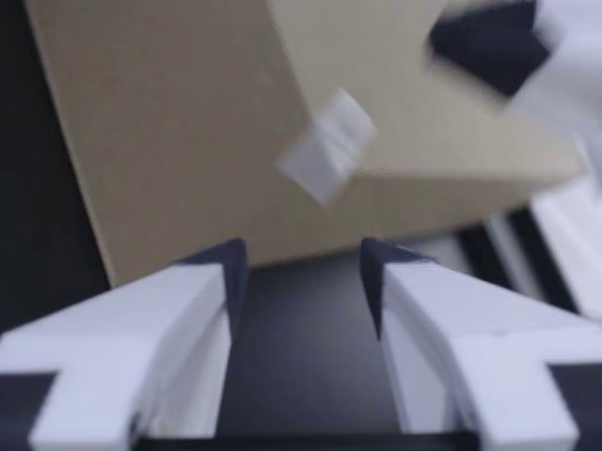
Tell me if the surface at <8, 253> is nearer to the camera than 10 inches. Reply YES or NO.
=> YES
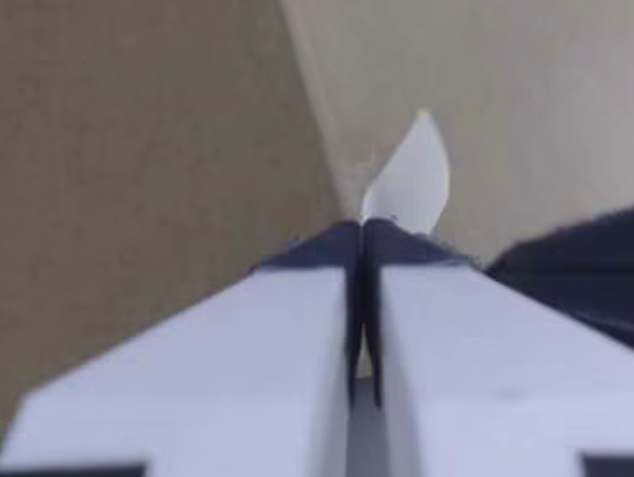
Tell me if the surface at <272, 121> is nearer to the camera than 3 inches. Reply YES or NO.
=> NO
